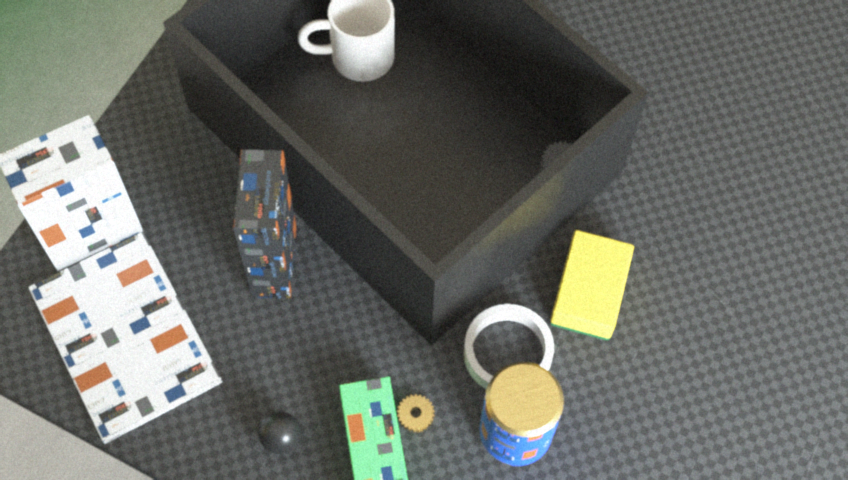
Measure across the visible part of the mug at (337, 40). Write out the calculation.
True size ~ 10.8 cm
Edge pixels: (298, 40), (393, 40)
Size in the image = 393 - 298 = 95 px
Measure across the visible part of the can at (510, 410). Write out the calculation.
True size ~ 7.1 cm
Edge pixels: (484, 402), (556, 426)
Size in the image = sqrt((556 - 484)**2 + (426 - 402)**2) = 76 px
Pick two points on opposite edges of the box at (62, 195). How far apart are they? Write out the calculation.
True size ~ 9.7 cm
Edge pixels: (24, 214), (116, 171)
Size in the image = sqrt((116 - 24)**2 + (214 - 171)**2) = 102 px
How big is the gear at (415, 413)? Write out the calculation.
True size ~ 3.6 cm
Edge pixels: (412, 430), (419, 395)
Size in the image = sqrt((419 - 412)**2 + (430 - 395)**2) = 36 px
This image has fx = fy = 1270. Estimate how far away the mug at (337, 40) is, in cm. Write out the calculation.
Depth = focal length * true size / size in the image = 1270 * 10.8 / 95 = 144.4 cm
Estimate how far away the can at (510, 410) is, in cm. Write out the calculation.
Depth = focal length * true size / size in the image = 1270 * 7.1 / 76 = 118.6 cm
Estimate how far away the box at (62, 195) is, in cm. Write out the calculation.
Depth = focal length * true size / size in the image = 1270 * 9.7 / 102 = 120.8 cm
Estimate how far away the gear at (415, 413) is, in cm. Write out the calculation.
Depth = focal length * true size / size in the image = 1270 * 3.6 / 36 = 127.0 cm
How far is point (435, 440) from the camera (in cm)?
129.2
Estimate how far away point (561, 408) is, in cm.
119.7
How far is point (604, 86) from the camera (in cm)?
130.9
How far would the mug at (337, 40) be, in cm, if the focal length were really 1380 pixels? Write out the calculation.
Depth = focal length * true size / size in the image = 1380 * 10.8 / 95 = 156.9 cm
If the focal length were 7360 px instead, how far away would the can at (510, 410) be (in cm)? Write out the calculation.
Depth = focal length * true size / size in the image = 7360 * 7.1 / 76 = 687.6 cm
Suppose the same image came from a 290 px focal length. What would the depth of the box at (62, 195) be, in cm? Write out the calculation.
Depth = focal length * true size / size in the image = 290 * 9.7 / 102 = 27.6 cm
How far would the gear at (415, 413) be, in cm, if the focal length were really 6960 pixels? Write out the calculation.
Depth = focal length * true size / size in the image = 6960 * 3.6 / 36 = 696.0 cm
